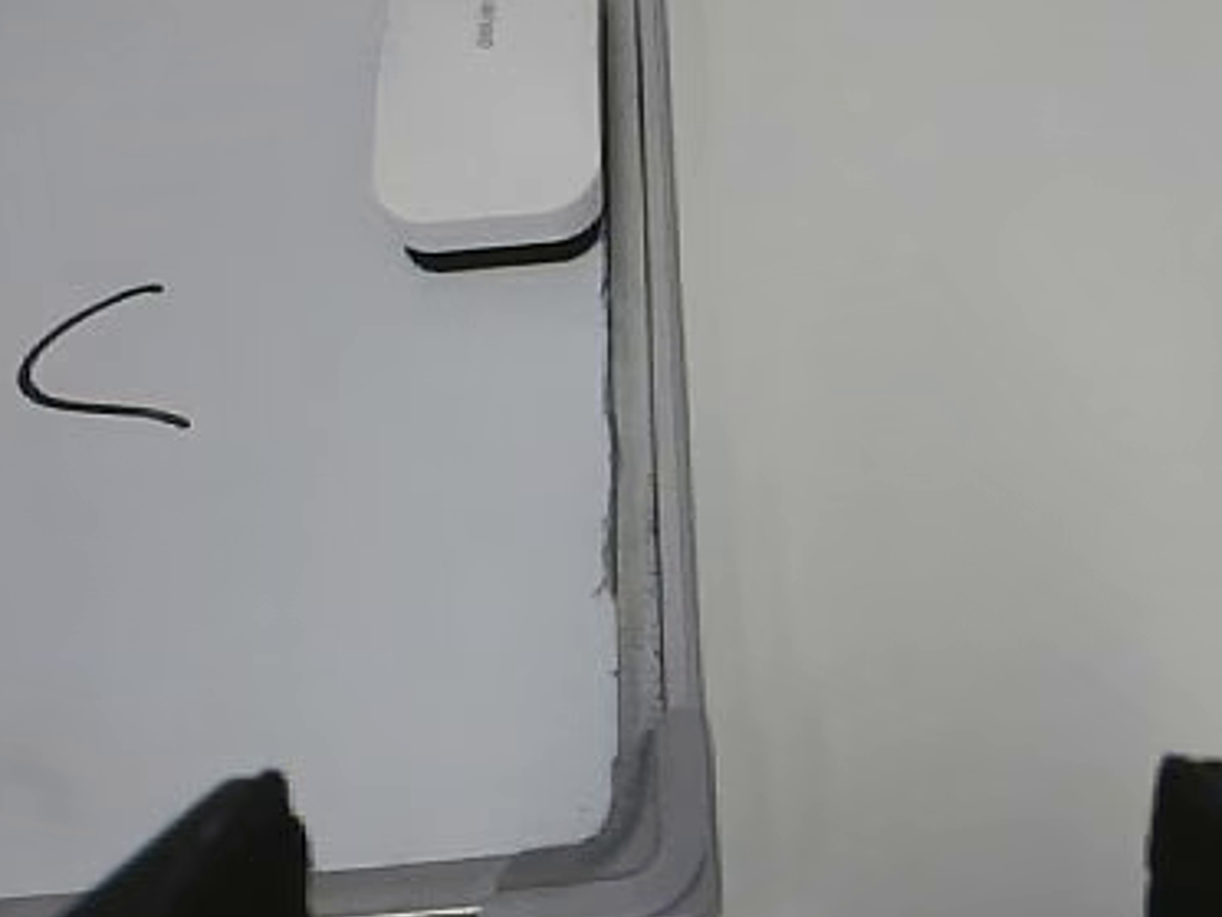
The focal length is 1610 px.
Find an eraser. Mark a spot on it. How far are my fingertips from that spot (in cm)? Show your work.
Where the fingertips would meet: pixel (717, 876), depth: about 12.1 cm
Eraser: pixel (491, 87), depth: about 43.8 cm
Forward = object depth - fingertip depth = 43.8 - 12.1 = 31.7 cm
Right of the fingertips: about -6.4 cm
Down from the fingertips: about -14.8 cm
Total distance = sqrt(forward^2 + right^2 + down^2) = sqrt(31.7^2 + (-6.4)^2 + (-14.8)^2) = 35.6 cm
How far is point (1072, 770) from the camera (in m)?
0.351
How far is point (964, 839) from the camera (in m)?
0.344
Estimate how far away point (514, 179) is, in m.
0.424
